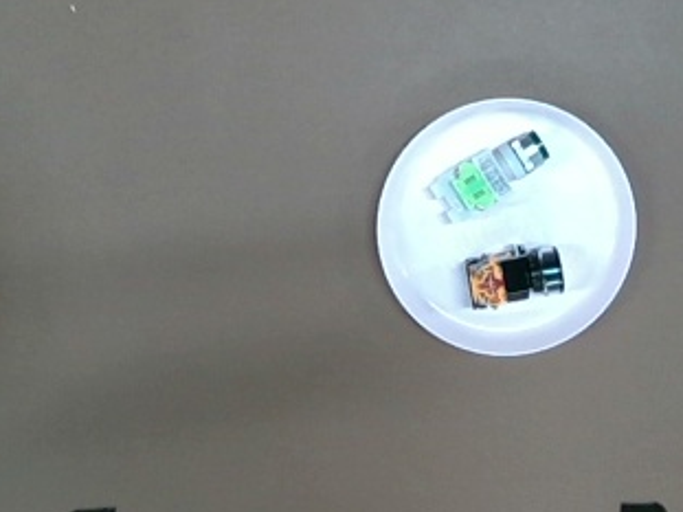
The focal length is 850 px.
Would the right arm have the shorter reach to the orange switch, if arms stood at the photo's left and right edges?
yes
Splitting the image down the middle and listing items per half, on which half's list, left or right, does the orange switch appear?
right
